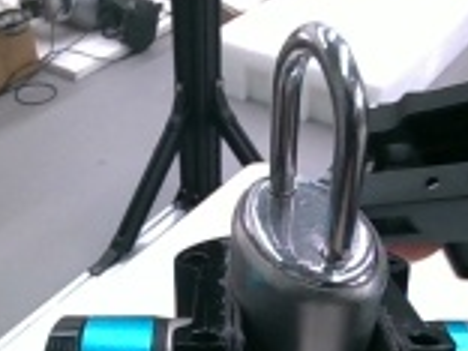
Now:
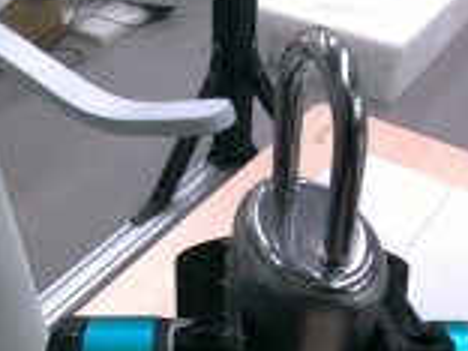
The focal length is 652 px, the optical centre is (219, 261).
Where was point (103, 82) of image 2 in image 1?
[73, 119]
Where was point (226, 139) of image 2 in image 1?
[194, 182]
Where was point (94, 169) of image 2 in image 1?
[56, 213]
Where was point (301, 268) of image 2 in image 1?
moved
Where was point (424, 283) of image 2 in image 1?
out of view
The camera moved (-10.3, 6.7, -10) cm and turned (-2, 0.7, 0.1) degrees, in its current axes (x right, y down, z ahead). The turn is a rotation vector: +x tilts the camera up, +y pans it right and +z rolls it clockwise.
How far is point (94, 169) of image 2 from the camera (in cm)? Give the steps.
Same point in image 1: (56, 213)
Lens distortion: small
Without the rotation = (56, 213) rotated by (2, -0.7, -0.1) degrees = (47, 190)
Disparity in x = 47 - 94 = -47 px
Pixels from centre = 47 - 219 = -172 px
Depth = (focal length * move right - pixels from centre * move ahead) / disparity = (652 * (-10.3) - (-172) * (-10)) / (-47) = (-6715.6 - 1720) / (-47) = -8435.6 / (-47) = 179.5 cm
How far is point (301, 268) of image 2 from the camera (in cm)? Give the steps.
Same point in image 1: it moved, so can't triangulate
Depth ~ 8.2 cm
